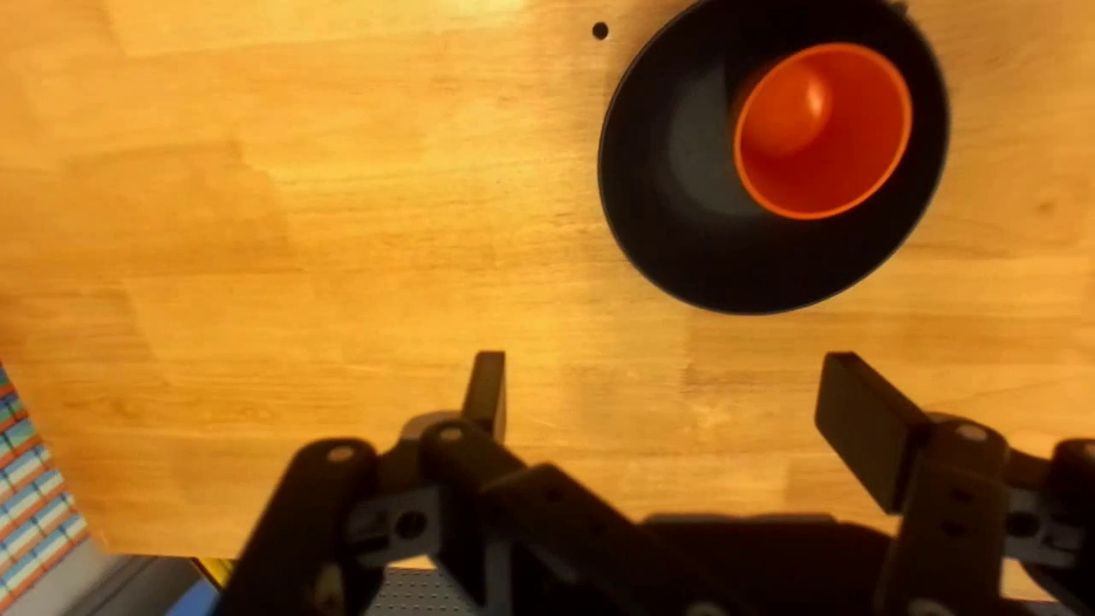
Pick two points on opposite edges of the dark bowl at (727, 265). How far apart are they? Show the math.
Real size: about 17.0 cm
Opposite edges: (598, 157), (946, 157)
Size in the image = 946 - 598 = 348 px
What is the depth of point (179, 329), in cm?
50.7
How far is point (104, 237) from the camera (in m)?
0.48
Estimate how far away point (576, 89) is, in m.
0.38
